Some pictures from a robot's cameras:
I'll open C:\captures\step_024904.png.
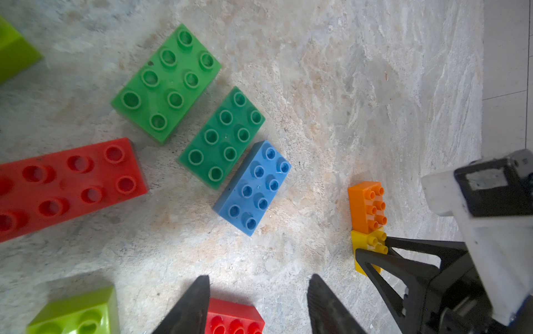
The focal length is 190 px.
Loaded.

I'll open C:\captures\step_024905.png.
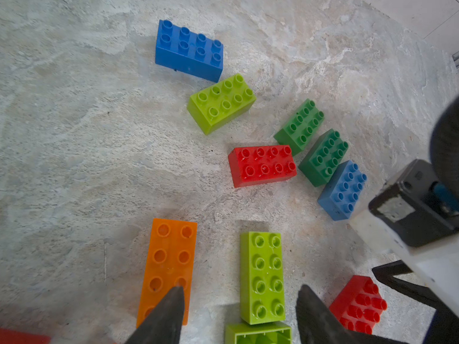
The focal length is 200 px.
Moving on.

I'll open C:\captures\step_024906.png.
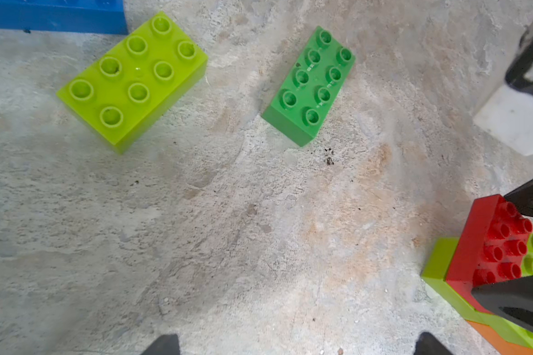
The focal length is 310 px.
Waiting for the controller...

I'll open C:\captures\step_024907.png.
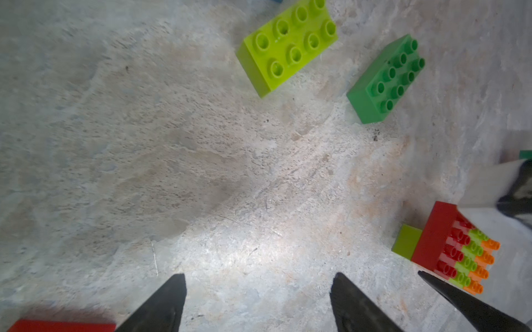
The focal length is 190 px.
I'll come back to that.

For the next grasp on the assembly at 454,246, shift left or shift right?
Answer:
right
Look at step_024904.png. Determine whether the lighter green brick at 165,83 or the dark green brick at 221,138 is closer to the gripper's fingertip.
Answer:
dark green brick
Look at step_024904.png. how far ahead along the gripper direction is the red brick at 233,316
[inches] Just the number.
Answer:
0.6
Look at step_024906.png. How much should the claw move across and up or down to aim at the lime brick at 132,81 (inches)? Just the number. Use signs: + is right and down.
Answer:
-3.0, -2.3
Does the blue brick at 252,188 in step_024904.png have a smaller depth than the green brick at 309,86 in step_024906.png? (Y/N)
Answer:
Y
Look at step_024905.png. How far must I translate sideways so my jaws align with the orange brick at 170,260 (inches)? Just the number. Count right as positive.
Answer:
-1.8
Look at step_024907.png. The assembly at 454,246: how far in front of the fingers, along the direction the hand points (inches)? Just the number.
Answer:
2.4
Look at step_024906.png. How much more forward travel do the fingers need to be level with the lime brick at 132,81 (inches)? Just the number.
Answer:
3.2
